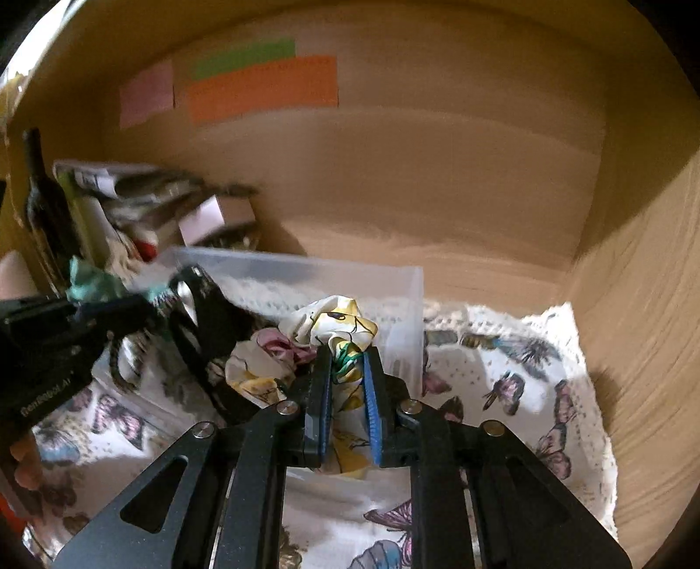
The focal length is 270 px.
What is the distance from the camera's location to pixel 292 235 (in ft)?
1.138

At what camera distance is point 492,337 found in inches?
8.86

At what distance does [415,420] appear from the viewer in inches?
2.85

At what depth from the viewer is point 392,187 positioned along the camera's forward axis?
282 millimetres

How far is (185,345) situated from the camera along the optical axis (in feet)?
0.425

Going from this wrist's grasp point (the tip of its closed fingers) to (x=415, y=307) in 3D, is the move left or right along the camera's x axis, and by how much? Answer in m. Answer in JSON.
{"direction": "right", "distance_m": 0.046}

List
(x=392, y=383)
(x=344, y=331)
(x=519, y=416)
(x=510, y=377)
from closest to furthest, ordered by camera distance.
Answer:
1. (x=392, y=383)
2. (x=344, y=331)
3. (x=519, y=416)
4. (x=510, y=377)

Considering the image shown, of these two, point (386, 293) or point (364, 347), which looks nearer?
point (364, 347)

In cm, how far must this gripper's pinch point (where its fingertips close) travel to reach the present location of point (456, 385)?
12.2

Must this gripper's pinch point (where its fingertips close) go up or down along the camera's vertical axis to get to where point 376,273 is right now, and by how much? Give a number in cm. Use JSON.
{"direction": "up", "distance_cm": 5.0}

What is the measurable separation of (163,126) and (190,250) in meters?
0.232

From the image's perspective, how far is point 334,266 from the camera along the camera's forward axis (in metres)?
0.216

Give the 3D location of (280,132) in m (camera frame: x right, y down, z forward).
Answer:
(-0.072, -0.182, 0.268)

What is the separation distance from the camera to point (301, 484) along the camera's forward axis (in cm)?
13.6

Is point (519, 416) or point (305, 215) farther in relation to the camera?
point (305, 215)

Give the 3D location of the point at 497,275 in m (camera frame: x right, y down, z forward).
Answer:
(0.198, -0.019, 0.308)

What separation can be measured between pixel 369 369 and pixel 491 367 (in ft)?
0.544

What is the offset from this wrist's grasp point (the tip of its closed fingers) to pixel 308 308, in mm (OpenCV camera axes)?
(-18, -27, 3)

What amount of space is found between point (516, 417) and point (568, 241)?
0.234 meters

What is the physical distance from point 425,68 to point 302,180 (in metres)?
0.192

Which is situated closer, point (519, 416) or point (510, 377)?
point (519, 416)

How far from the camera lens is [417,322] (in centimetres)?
15.7

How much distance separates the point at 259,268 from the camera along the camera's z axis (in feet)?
0.801

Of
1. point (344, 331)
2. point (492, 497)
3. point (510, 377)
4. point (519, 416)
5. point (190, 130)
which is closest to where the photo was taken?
point (492, 497)

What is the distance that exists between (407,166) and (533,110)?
6.45 inches

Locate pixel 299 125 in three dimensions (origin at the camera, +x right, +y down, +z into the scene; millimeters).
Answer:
(-50, -184, 260)

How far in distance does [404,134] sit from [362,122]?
0.046 metres
